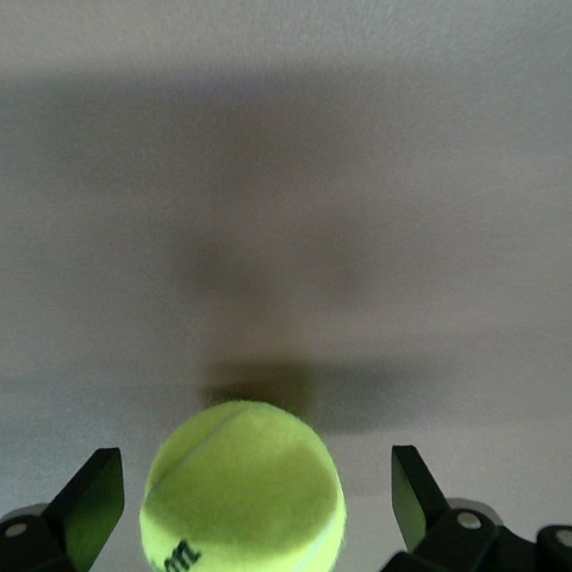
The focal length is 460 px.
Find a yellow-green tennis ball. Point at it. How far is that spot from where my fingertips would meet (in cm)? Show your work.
Where the fingertips would meet: at (257, 455), depth ≈ 16.4 cm
Yellow-green tennis ball: at (243, 495), depth ≈ 13.5 cm
Ahead = object depth - fingertip depth = 13.5 - 16.4 = -2.9 cm
Right of the fingertips ≈ -0.2 cm
Down from the fingertips ≈ 0.1 cm
Distance = sqrt(ahead^2 + right^2 + down^2) = sqrt((-2.9)^2 + (-0.2)^2 + 0.1^2) = 2.9 cm
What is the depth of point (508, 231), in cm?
14.4
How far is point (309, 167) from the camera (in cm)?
13.5
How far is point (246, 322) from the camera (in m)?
0.161
